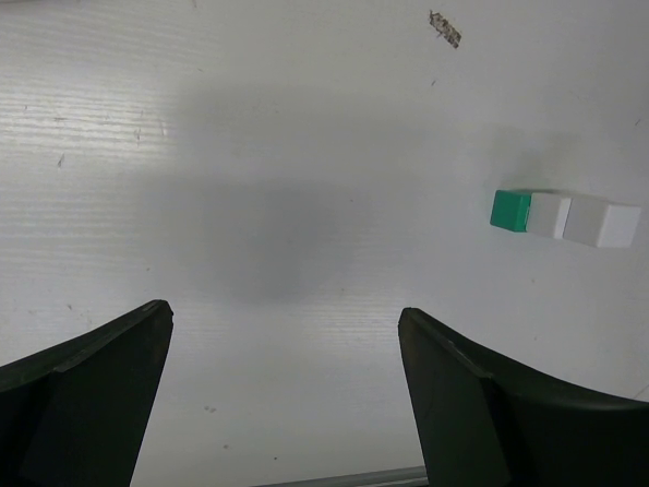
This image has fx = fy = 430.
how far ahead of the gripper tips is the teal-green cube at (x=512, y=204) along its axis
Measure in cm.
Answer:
Approximately 17.1 centimeters
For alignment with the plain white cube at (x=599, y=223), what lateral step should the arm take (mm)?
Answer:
Right 204 millimeters
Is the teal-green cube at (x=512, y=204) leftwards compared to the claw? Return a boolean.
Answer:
False
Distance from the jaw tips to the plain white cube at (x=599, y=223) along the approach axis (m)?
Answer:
Approximately 0.121 meters
